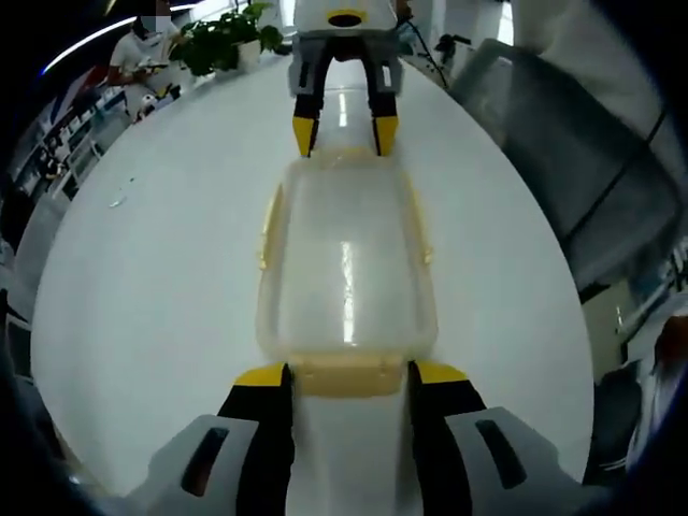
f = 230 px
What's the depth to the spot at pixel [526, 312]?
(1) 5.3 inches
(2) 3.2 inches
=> (1)
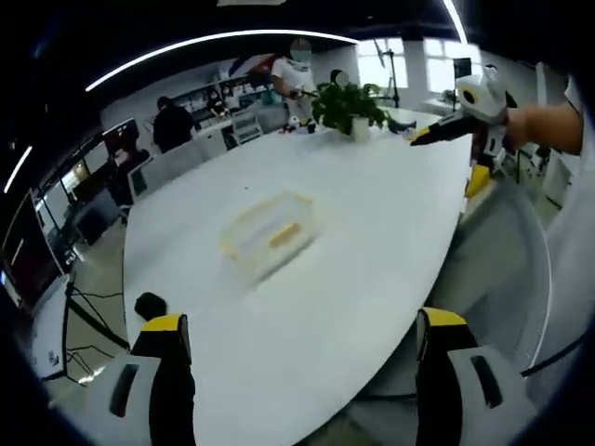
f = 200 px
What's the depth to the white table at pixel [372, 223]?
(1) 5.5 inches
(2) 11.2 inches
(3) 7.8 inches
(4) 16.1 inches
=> (4)
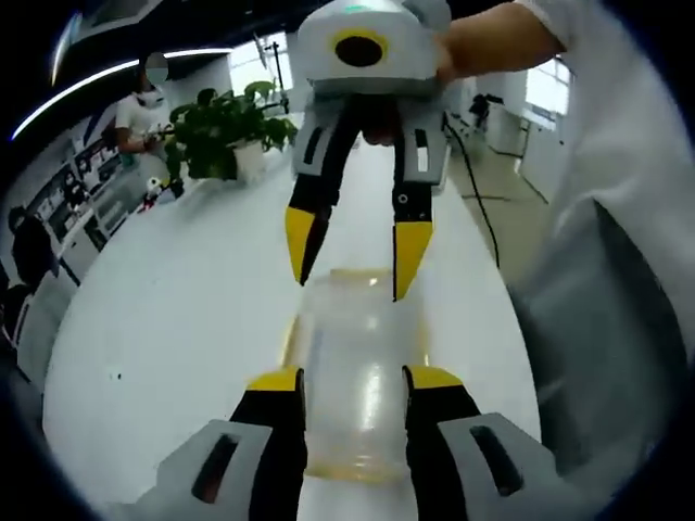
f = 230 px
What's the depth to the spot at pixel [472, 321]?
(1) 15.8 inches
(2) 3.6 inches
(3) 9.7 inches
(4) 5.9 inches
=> (3)
